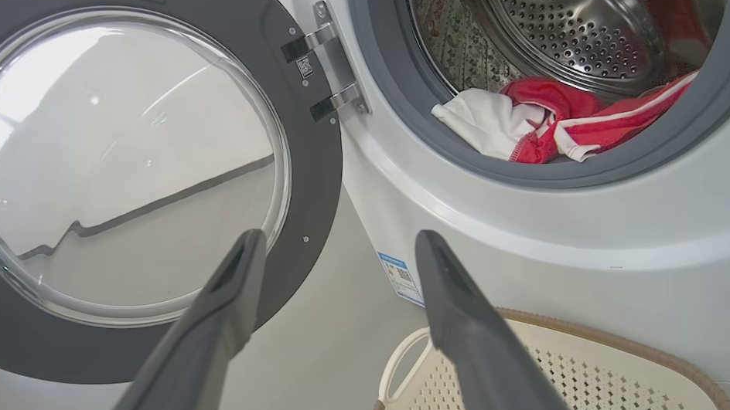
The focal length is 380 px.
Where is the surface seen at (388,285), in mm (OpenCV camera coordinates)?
(44, 153, 741)

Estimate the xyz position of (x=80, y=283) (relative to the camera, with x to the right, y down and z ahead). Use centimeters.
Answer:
(-27.0, 7.6, 33.9)

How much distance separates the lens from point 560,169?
1.078 feet

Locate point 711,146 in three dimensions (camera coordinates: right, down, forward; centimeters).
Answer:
(21.3, -3.6, 24.4)

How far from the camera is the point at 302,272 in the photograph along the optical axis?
1.504 ft

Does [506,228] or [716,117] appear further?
[506,228]

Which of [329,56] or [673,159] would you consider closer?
[673,159]

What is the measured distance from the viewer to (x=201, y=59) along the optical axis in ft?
1.116

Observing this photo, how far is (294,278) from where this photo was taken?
45.3 centimetres

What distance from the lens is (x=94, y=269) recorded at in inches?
13.49

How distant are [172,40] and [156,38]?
0.014 metres

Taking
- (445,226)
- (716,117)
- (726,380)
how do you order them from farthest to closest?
(445,226) > (726,380) > (716,117)

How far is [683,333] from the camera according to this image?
32.1cm

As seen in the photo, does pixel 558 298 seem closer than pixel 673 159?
No

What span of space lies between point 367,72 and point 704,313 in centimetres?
34.8

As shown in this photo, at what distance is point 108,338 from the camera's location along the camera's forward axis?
0.353 metres

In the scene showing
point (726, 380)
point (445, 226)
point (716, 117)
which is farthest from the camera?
point (445, 226)

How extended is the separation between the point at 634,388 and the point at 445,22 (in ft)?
1.544

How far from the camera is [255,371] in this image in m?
0.671

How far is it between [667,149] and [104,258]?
0.467m

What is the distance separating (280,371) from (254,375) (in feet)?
0.163

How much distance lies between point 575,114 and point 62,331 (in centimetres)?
52.3

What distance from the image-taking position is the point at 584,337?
38.6 centimetres
